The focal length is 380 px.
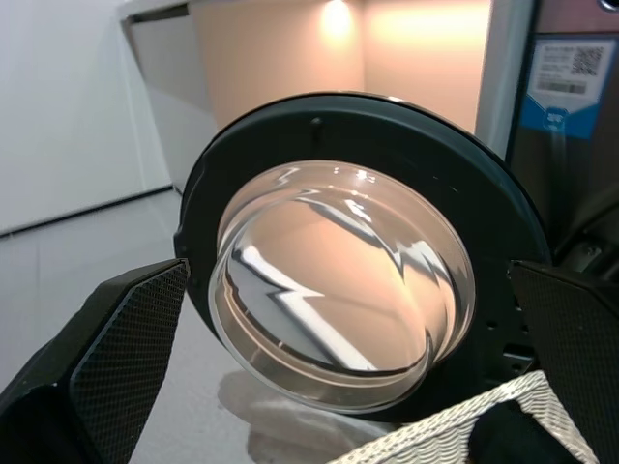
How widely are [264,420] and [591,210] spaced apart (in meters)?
0.657

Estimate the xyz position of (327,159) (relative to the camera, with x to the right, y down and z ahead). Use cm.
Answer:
(1.9, -7.0, 34.5)

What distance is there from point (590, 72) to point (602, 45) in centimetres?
1.9

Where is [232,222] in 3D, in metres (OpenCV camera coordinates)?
(-0.077, -0.014, 0.394)

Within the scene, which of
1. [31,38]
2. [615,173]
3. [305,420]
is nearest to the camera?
[615,173]

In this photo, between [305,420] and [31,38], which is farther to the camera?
[31,38]

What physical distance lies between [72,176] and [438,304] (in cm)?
145.9

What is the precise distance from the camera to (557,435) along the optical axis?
1.227 feet

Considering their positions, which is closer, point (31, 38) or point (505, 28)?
point (505, 28)

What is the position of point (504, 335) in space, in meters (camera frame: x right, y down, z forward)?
(0.200, 0.101, 0.381)

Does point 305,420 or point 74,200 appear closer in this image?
point 305,420

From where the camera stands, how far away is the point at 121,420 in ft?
0.251

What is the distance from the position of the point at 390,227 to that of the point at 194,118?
0.871 m

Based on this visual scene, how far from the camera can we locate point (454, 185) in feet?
1.043

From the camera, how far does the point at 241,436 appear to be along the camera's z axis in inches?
28.63

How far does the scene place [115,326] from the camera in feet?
0.248

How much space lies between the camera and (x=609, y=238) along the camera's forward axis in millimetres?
326

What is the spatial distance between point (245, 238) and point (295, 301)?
0.091m

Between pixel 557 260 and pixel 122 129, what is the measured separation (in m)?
1.469

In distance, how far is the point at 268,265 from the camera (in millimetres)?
405

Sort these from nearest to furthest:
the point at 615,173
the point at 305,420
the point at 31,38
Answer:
the point at 615,173 → the point at 305,420 → the point at 31,38

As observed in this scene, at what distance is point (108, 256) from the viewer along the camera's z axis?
1.221 meters

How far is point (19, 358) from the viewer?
0.878 metres
